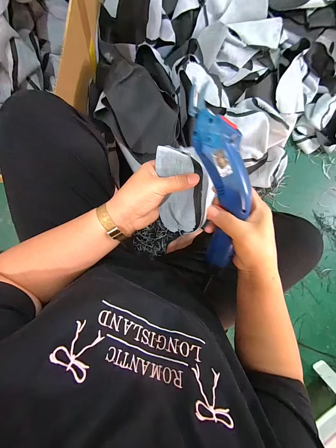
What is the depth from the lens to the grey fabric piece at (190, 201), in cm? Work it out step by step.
Opposite edges: (181, 148), (188, 233)
Real span across the view ≈ 12.2 cm
Span in pixels = √((188 - 181)² + (233 - 148)²) = 85 px
Focal length ≈ 210 px
Depth = focal length · real span / span in pixels = 210 · 12.2 / 85 = 30.1 cm
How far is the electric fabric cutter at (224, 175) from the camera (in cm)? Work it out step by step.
Opposite edges: (203, 85), (228, 264)
Real span across the view ≈ 22.8 cm
Span in pixels = √((228 - 203)² + (264 - 85)²) = 181 px
Depth = focal length · real span / span in pixels = 210 · 22.8 / 181 = 26.5 cm
